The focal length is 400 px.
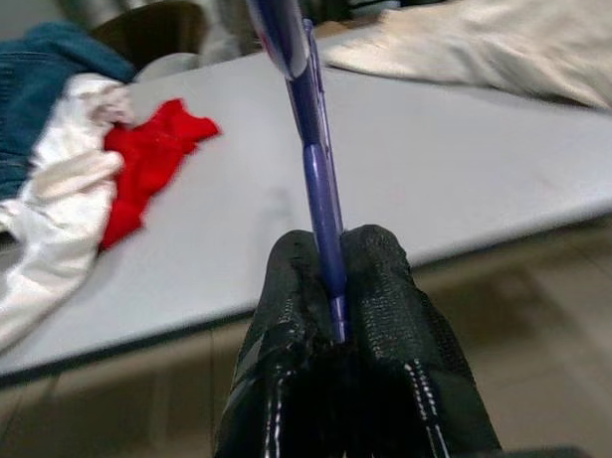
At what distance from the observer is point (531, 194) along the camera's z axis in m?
0.36

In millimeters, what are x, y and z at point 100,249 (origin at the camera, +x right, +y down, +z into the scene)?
(-176, 18, 345)

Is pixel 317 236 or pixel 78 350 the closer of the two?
pixel 317 236

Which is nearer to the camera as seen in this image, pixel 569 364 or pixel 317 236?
pixel 317 236

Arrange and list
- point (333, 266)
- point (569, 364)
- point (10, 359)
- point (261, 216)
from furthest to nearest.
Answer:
point (569, 364) → point (261, 216) → point (10, 359) → point (333, 266)

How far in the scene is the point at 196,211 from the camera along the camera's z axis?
39.5cm

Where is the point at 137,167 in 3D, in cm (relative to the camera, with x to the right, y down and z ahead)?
(-17.8, -6.5, 42.6)

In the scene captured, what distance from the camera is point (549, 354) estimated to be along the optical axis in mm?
903

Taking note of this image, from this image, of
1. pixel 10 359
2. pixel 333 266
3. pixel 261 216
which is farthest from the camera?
pixel 261 216

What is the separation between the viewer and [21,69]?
0.42 m

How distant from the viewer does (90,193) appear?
36.3cm

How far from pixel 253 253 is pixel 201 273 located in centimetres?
4.5

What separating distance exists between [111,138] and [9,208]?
14.8 cm

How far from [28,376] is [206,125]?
35.8 cm

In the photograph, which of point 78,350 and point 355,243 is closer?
point 355,243

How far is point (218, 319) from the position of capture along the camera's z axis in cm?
28.4

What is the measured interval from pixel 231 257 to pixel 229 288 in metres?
0.04

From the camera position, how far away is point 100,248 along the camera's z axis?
1.128 ft

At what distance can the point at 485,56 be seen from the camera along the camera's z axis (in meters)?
0.49

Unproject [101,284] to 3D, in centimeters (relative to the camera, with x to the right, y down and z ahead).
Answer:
(-15.9, 4.3, 31.3)

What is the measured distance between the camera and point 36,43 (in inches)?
16.95

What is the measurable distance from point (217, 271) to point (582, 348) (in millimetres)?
946

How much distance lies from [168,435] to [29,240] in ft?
2.43
